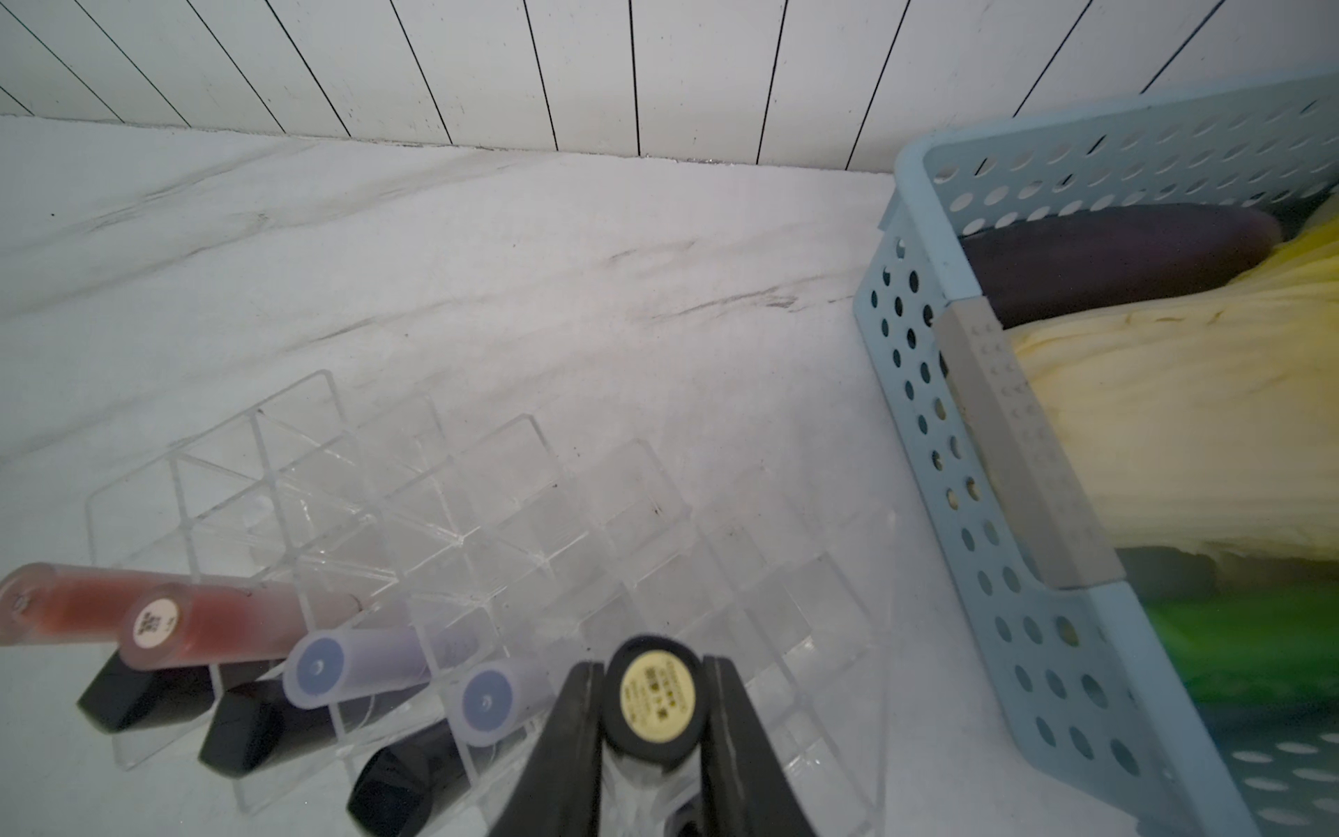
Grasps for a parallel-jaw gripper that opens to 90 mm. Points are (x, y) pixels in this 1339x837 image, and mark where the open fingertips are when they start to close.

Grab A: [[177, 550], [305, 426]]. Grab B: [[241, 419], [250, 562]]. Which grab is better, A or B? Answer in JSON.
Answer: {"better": "A", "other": "blocked"}

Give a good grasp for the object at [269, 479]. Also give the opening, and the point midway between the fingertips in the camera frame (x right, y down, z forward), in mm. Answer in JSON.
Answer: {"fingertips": [[177, 552], [322, 418]], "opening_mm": 79, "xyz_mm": [-187, 28, 221]}

